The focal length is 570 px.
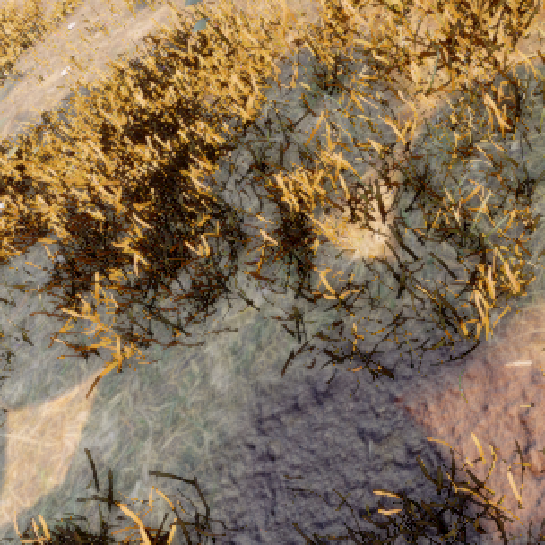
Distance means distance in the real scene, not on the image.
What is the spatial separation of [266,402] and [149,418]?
130 cm

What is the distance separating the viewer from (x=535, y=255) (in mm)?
4041

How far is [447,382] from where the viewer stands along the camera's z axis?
4.10 meters

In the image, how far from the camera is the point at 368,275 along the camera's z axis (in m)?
4.92

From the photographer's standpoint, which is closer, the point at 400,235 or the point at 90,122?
the point at 400,235

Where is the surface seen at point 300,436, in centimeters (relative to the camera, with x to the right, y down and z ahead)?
(26, 127, 467)

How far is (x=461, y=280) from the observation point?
400 cm

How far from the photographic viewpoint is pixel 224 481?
194 inches

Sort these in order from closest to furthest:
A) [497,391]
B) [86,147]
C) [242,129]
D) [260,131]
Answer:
1. [497,391]
2. [260,131]
3. [242,129]
4. [86,147]

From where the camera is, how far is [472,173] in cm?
465

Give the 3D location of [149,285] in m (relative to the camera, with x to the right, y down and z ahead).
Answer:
(-1.21, 0.11, 6.38)

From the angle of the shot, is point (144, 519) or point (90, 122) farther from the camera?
point (90, 122)

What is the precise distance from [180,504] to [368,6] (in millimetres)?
5377

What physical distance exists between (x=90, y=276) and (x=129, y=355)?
1418 mm

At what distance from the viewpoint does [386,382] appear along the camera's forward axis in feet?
14.4

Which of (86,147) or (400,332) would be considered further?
(86,147)

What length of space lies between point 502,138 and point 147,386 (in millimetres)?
4046

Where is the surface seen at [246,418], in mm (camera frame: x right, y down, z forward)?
(-169, 1203, 5067)

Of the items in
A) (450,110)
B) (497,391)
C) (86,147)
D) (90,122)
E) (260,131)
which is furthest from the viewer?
(90,122)

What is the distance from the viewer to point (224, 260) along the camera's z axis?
6.08m

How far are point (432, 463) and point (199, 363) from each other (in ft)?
8.25

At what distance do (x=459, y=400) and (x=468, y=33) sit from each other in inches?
130

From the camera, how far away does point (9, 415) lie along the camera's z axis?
7052 mm
